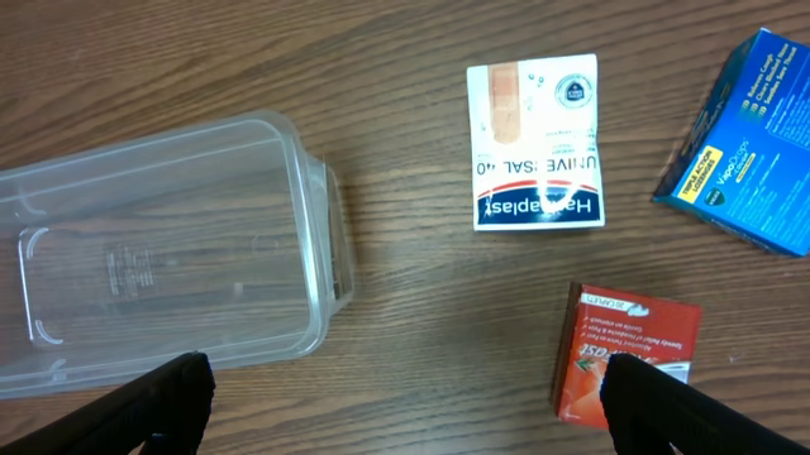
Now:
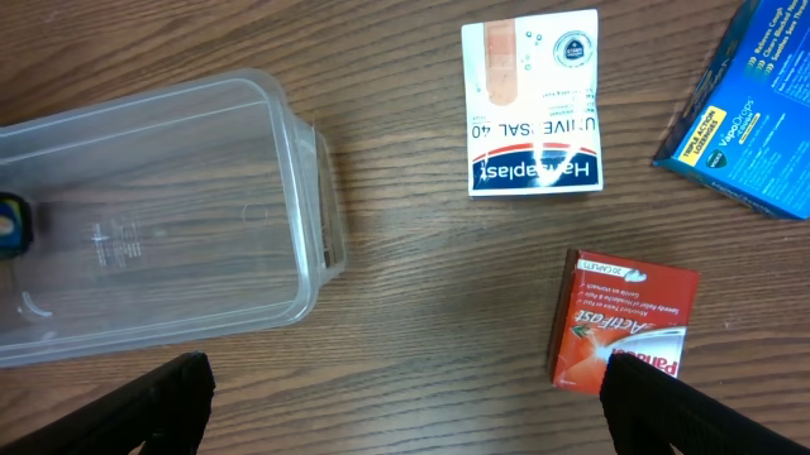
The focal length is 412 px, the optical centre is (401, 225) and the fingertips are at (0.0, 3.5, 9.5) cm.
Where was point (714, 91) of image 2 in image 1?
[710, 132]
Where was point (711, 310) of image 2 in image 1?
[715, 344]
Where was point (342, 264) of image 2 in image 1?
[350, 295]
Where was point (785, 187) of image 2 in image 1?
[782, 225]
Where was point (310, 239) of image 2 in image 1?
[321, 270]
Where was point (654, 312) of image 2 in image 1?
[658, 347]
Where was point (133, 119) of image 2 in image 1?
[154, 155]
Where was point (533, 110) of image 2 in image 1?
[536, 148]
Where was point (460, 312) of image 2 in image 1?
[464, 344]
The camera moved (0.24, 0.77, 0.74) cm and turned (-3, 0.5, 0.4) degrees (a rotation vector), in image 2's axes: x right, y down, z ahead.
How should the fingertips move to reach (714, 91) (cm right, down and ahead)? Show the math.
Same point in image 1: (710, 132)
Lens distortion: small
With the camera's turn undone = (710, 132) rotated by (3, -0.5, -0.4) degrees = (708, 108)
Parallax in y = 108 - 91 = 17 px
Pixels from centre = 108 - 225 = -117 px
Depth = (focal length * move down - pixels from centre * move ahead) / parallax = (412 * 0.77 - (-117) * 0.74) / 17 = (317.24 - (-86.58)) / 17 = 403.82 / 17 = 23.8 cm
Right of the camera ~ 18.3 cm
Down from the camera ~ -7.9 cm
From the fingertips = (right, down, depth) - fingertips = (18.3, -7.9, 23.8) - (0.0, 3.5, 9.5) = (18.3, -11.4, 14.3) cm
Between the fingers? no
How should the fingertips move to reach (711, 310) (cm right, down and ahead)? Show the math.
Same point in image 1: (715, 344)
Lens distortion: small
With the camera's turn undone = (715, 344) rotated by (3, -0.5, -0.4) degrees = (706, 318)
Parallax in y = 318 - 310 = 8 px, too small to triangulate
Depth by eye ~ 26.7 cm
Right of the camera ~ 20.4 cm
Down from the camera ~ 5.6 cm
From the fingertips = (right, down, depth) - fingertips = (20.4, 5.6, 26.7) - (0.0, 3.5, 9.5) = (20.4, 2.1, 17.2) cm
Between the fingers? no
